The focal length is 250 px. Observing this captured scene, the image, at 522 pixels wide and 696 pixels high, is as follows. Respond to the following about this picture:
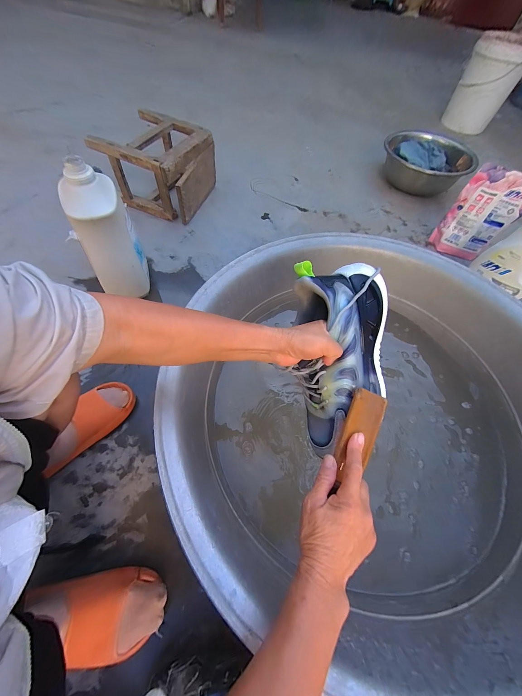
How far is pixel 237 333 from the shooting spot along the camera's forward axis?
1.018 feet

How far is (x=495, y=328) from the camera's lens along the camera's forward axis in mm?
550

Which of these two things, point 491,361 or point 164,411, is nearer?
point 164,411

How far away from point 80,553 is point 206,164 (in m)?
1.101

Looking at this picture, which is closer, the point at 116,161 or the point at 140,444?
the point at 140,444

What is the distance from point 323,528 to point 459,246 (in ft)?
3.555

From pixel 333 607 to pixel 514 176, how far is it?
1.147 m

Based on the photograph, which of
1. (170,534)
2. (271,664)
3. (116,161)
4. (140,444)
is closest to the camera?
(271,664)

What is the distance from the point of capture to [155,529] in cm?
47.2

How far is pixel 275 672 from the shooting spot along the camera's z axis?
0.646ft

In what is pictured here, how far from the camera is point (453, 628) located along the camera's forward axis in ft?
1.093

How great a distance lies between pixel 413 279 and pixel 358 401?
1.504ft

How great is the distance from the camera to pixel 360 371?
0.339 m

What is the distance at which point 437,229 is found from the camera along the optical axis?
0.927 meters

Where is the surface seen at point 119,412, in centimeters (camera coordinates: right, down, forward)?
(-30.4, 13.9, 54.3)

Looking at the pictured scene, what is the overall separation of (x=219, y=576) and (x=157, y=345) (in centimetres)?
26.5

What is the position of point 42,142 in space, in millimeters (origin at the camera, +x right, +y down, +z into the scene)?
(-911, -856, 1054)

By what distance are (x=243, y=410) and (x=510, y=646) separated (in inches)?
18.00

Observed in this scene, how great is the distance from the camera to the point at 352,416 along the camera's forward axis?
1.057ft

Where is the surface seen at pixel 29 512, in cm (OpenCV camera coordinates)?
(-19.4, 13.8, 21.1)

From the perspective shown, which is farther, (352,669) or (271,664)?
(352,669)

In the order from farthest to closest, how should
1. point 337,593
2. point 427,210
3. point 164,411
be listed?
point 427,210
point 164,411
point 337,593

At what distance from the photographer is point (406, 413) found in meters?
0.533
